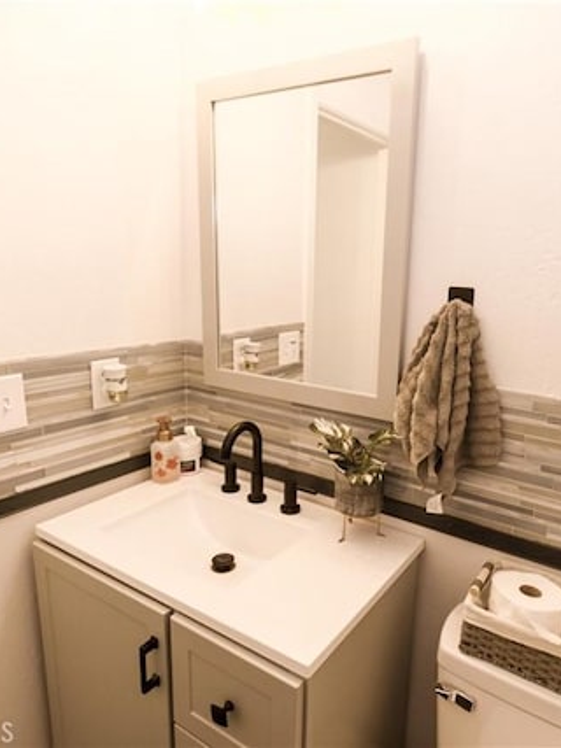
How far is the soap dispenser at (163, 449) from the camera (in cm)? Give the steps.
Edge pixels: (165, 415), (165, 482)
Real size ≈ 18.5 cm
Size in pixels = 482 − 415 = 67 px
Focal length ≈ 500 px
Depth = focal length × real size / size in pixels = 500 × 18.5 / 67 = 138.1 cm
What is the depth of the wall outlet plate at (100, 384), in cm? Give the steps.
Edge pixels: (104, 358), (104, 407)
Real size ≈ 12.3 cm
Size in pixels = 407 − 358 = 49 px
Depth = focal length × real size / size in pixels = 500 × 12.3 / 49 = 125.5 cm
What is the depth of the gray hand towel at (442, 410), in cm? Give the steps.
Edge pixels: (443, 304), (488, 468)
Real size ≈ 34.4 cm
Size in pixels = √((488 − 443)² + (468 − 304)²) = 170 px
Depth = focal length × real size / size in pixels = 500 × 34.4 / 170 = 101.2 cm
